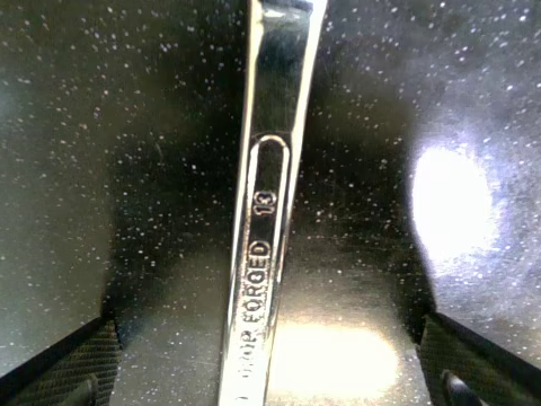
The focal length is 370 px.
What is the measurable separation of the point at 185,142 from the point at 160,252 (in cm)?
2.8

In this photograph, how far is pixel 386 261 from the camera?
90 millimetres

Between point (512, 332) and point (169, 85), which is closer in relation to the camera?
point (169, 85)

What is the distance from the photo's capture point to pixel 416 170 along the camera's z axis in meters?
0.08

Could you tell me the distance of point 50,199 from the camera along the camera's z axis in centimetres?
8.2

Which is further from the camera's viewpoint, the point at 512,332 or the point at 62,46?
the point at 512,332

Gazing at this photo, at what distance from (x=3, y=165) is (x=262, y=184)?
0.188 feet

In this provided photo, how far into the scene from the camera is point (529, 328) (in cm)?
9.8

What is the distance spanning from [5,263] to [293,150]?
76mm

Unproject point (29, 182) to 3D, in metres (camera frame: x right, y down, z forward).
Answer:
(-0.054, -0.005, 0.080)

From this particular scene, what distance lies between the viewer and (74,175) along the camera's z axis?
0.262ft

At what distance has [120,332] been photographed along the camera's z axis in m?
0.10

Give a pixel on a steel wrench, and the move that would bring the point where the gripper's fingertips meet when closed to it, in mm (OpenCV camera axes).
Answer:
[266, 227], offset (2, -30, -11)

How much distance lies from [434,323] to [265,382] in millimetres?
48

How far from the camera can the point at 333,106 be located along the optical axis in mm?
76

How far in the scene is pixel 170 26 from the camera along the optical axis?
70 mm

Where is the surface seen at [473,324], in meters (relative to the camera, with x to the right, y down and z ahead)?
(0.054, 0.032, 0.097)
